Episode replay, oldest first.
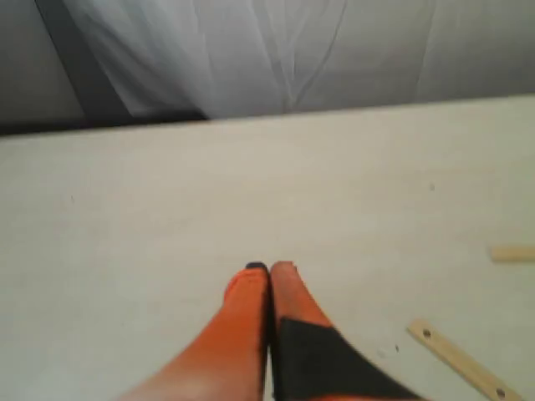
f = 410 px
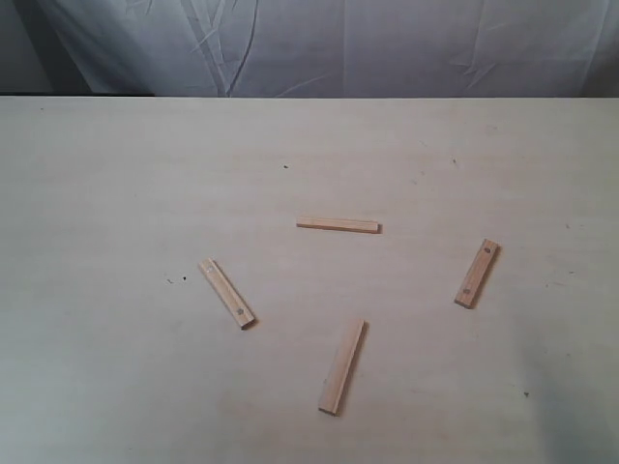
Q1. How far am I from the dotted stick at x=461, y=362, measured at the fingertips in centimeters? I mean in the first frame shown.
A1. 35.3 centimeters.

